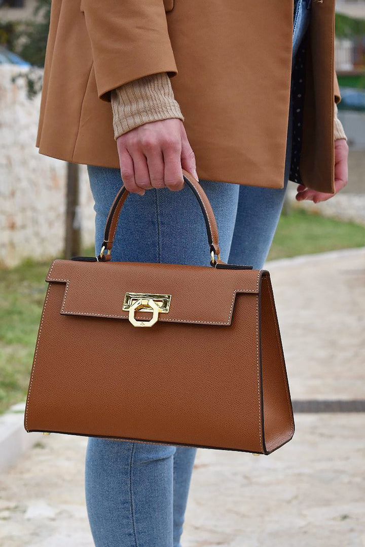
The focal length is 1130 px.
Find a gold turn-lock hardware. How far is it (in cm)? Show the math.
Pixel: (145, 306)
Opposite edges: (122, 308), (169, 304)
Size in pixels = sqrt((169 - 122)**2 + (308 - 304)**2) = 47 px
Real size ~ 5.4 cm
Distance from the camera = focal length * real size / size in pixels = 1130 * 5.4 / 47 = 129.8 cm
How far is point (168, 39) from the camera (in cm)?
130.0
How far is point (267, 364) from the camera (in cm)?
133.3
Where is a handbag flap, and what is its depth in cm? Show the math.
Pixel: (152, 279)
Opposite edges: (46, 279), (257, 292)
Size in pixels = sqrt((257 - 46)**2 + (292 - 279)**2) = 211 px
Real size ~ 24.7 cm
Distance from the camera = focal length * real size / size in pixels = 1130 * 24.7 / 211 = 132.3 cm
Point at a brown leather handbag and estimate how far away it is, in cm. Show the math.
Pixel: (160, 351)
Opposite edges: (40, 331), (285, 373)
Size in pixels = sqrt((285 - 40)**2 + (373 - 331)**2) = 249 px
Real size ~ 28.7 cm
Distance from the camera = focal length * real size / size in pixels = 1130 * 28.7 / 249 = 130.2 cm
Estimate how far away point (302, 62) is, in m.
1.547
